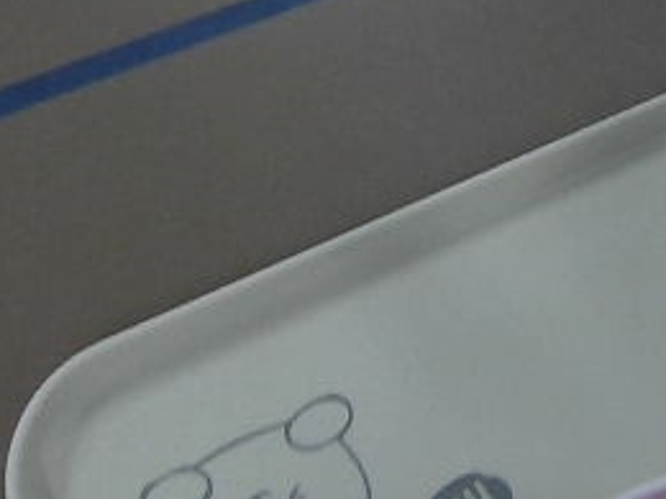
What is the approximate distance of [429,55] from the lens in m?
0.39

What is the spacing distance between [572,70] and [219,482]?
176 mm

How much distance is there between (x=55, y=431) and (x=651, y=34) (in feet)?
0.76

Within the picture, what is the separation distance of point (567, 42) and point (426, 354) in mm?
124

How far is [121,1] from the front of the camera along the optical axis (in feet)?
1.25

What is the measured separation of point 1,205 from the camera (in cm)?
34.7

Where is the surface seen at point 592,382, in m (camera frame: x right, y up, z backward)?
(0.074, -0.038, -0.342)

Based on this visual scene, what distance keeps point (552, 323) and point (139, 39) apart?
0.511 ft

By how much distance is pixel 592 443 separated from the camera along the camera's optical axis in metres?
0.34

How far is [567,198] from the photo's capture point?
14.45 inches

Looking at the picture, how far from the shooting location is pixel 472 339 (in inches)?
13.55

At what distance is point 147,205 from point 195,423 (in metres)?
0.07

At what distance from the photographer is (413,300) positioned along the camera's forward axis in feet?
1.14

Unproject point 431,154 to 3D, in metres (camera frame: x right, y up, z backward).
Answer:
(0.031, 0.030, -0.370)

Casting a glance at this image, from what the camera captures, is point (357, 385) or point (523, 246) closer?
point (357, 385)

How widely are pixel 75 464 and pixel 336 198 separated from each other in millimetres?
106

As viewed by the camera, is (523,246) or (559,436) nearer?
(559,436)

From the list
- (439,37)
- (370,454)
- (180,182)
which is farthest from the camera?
(439,37)

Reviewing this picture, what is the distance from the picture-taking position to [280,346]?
1.105 ft

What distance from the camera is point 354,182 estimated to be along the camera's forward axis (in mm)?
363

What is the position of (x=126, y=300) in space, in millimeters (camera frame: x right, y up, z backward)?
(-57, -14, -339)

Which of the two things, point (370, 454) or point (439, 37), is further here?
point (439, 37)

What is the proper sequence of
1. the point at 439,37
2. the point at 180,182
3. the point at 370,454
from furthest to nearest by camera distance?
the point at 439,37, the point at 180,182, the point at 370,454
